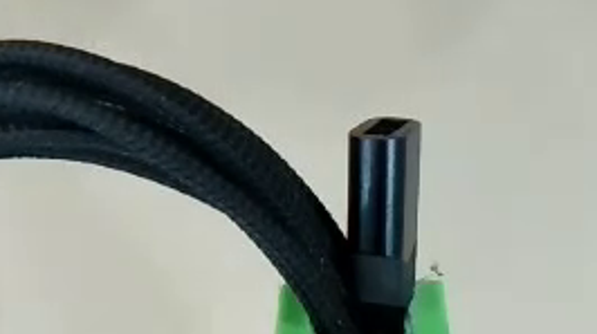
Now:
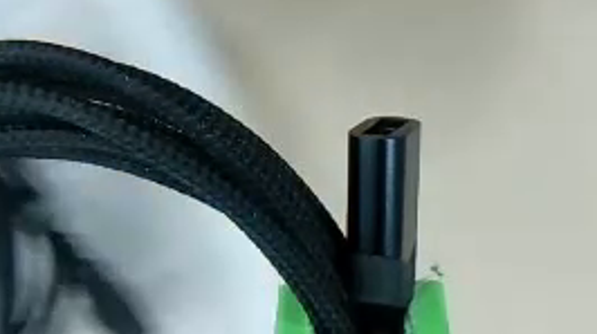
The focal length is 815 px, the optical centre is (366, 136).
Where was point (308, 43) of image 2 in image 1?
out of view
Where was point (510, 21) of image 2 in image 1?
out of view
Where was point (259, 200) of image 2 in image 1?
on the gripper
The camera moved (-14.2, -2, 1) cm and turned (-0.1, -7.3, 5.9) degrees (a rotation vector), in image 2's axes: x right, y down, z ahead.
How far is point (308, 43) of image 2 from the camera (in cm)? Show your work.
In image 1: out of view, so can't triangulate
Estimated depth ~ 37.2 cm
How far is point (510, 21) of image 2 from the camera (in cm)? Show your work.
In image 1: out of view, so can't triangulate
Estimated depth ~ 35.9 cm
